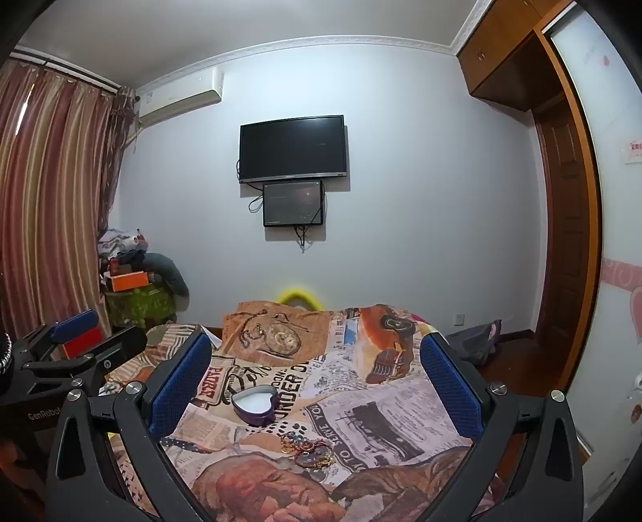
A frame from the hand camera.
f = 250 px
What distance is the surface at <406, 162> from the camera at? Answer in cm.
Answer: 150.7
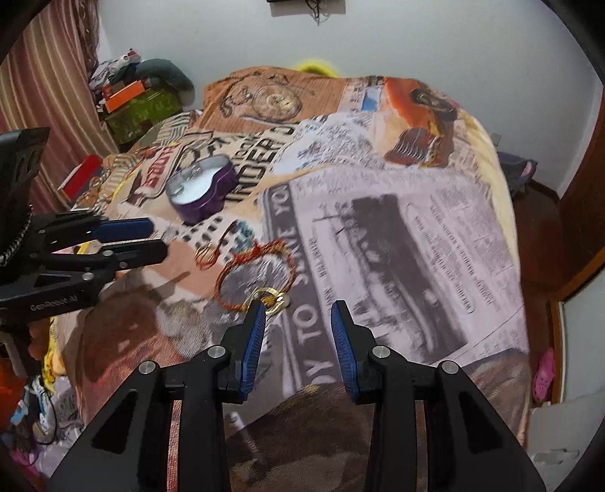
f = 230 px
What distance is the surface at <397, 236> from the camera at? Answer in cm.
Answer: 21.2
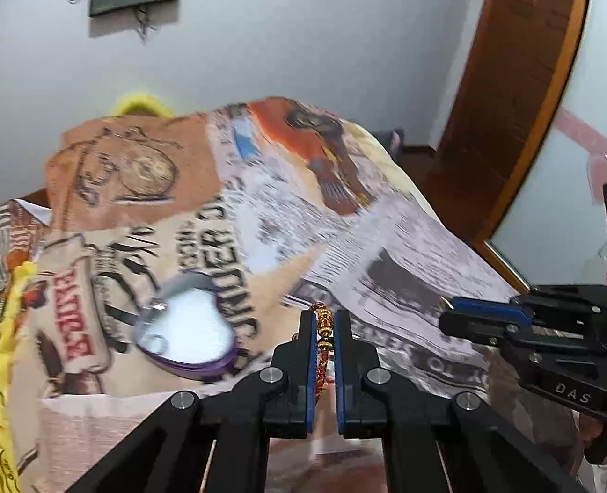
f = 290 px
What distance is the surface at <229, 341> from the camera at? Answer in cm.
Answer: 22.8
